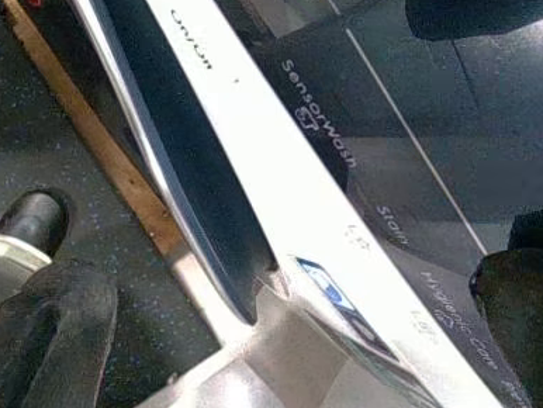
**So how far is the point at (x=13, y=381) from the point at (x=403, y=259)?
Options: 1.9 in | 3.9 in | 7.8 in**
3.9 in

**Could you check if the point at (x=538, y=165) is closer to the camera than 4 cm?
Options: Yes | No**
No

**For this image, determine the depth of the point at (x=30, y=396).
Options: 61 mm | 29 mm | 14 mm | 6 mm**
61 mm

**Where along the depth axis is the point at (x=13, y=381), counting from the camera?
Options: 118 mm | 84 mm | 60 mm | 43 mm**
60 mm

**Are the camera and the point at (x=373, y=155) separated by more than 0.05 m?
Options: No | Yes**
Yes

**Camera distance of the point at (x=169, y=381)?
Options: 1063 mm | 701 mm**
701 mm

